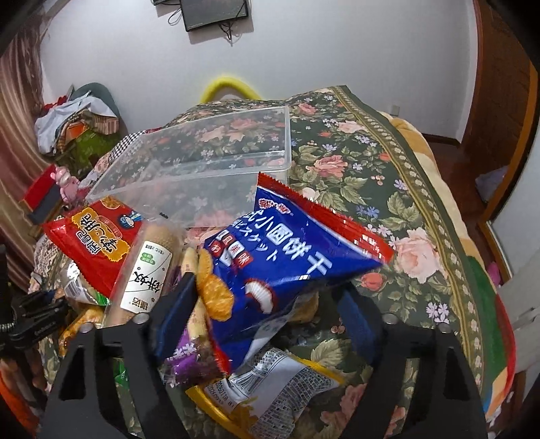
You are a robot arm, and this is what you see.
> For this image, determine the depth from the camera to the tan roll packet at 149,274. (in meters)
0.130 meters
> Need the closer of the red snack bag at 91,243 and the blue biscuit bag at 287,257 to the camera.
the blue biscuit bag
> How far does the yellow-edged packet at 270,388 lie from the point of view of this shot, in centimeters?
8.6 centimeters
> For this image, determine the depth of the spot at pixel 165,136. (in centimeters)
29.3 centimeters
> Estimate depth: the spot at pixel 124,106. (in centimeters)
116.4 centimeters
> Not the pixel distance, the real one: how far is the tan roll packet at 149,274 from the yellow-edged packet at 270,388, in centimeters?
10.9 centimeters
